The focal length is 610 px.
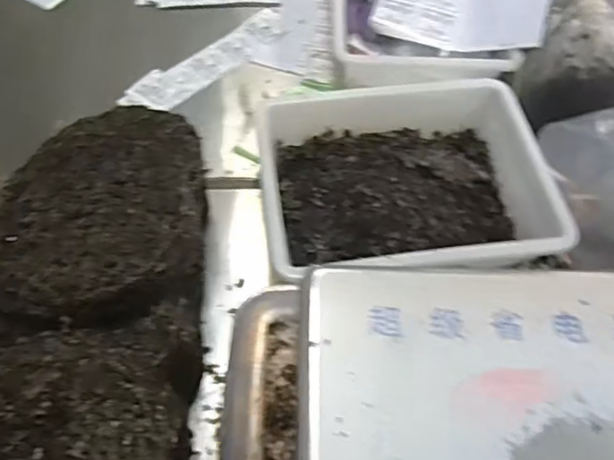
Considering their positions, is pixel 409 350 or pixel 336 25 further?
pixel 336 25

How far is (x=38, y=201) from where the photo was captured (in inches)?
23.94

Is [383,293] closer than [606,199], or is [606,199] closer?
[383,293]

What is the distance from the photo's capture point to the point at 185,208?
60.1cm

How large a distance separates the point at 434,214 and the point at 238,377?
0.35 meters

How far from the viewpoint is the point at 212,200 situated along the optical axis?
2.852ft

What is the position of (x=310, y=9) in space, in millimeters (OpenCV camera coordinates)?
(6, -409, 1095)

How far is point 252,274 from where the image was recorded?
0.83 m

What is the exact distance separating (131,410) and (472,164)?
58.3 centimetres

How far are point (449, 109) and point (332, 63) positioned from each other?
210mm

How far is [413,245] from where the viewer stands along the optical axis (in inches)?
30.36

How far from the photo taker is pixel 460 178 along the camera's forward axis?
0.87 m

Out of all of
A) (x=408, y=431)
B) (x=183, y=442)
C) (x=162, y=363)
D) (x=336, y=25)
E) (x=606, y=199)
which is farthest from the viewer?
(x=336, y=25)

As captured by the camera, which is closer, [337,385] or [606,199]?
[337,385]

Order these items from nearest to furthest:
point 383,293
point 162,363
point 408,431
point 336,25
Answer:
point 408,431 → point 383,293 → point 162,363 → point 336,25

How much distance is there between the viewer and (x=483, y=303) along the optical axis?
521mm

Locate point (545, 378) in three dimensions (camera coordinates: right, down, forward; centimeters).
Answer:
(18.3, 11.1, 49.0)

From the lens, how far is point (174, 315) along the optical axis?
0.62 metres

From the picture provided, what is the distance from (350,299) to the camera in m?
0.52

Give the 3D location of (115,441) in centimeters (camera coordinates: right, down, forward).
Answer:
(-15.3, 16.6, 51.1)

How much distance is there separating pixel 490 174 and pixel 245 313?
1.458 ft

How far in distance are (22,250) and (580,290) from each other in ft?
1.66

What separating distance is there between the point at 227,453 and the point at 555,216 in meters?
0.47
